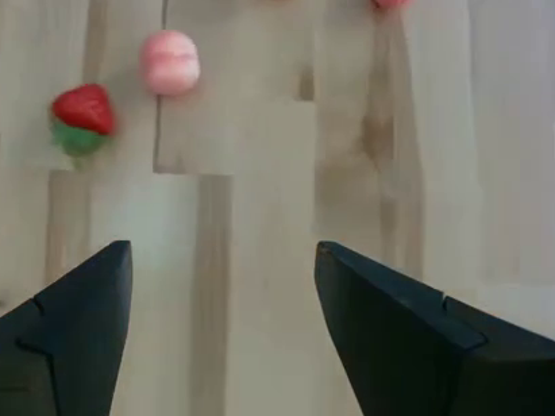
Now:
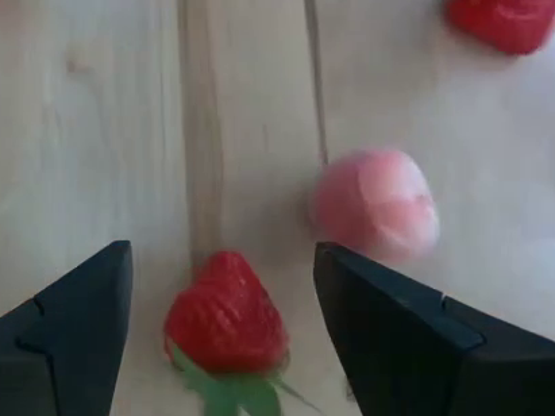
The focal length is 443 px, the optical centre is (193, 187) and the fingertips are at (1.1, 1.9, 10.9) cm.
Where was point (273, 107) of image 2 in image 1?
[137, 17]
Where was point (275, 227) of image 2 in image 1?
[126, 80]
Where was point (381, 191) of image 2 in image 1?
[160, 48]
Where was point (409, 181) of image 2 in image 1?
[181, 47]
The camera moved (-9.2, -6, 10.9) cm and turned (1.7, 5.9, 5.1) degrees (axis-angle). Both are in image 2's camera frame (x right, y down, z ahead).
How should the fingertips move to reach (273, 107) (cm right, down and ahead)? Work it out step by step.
In image 1: (137, 17)
Lens distortion: small
Without the rotation = (137, 17) rotated by (-1.7, -5.9, -5.1) degrees = (76, 36)
Parallax in x = 76 − 273 = -197 px
Pixels from centre = 76 − 193 = -117 px
Depth = (focal length × move right − pixels from centre × move ahead) ÷ parallax = (443 × (-9.2) − (-117) × 10.9) ÷ (-197) = (-4075.6 − (-1275.3)) ÷ (-197) = -2800.3 ÷ (-197) = 14.2 cm
Right of the camera = (x − centre x) × depth ÷ focal length = (273 − 193) × 14.2 ÷ 443 = 2.6 cm
Down from the camera = (y − centre y) × depth ÷ focal length = (107 − 187) × 14.2 ÷ 443 = -2.6 cm
Offset = (right, down, depth) − fingertips = (2.6, -2.6, 14.2) − (1.1, 1.9, 10.9) = (1.5, -4.5, 3.3) cm
Would the fingertips close on that exact spot? no
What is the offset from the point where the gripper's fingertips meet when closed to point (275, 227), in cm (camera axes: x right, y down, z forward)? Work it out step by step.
In image 1: (126, 80)
Lens distortion: small
Without the rotation = (126, 80) rotated by (-1.7, -5.9, -5.1) degrees = (70, 100)
Parallax in x = 70 − 275 = -205 px
Pixels from centre = 70 − 193 = -123 px
Depth = (focal length × move right − pixels from centre × move ahead) ÷ parallax = (443 × (-9.2) − (-123) × 10.9) ÷ (-205) = (-4075.6 − (-1340.7)) ÷ (-205) = -2734.9 ÷ (-205) = 13.3 cm
Right of the camera = (x − centre x) × depth ÷ focal length = (275 − 193) × 13.3 ÷ 443 = 2.5 cm
Down from the camera = (y − centre y) × depth ÷ focal length = (227 − 187) × 13.3 ÷ 443 = 1.2 cm
Offset = (right, down, depth) − fingertips = (2.5, 1.2, 13.3) − (1.1, 1.9, 10.9) = (1.4, -0.7, 2.4) cm
Would the fingertips close on that exact spot? no
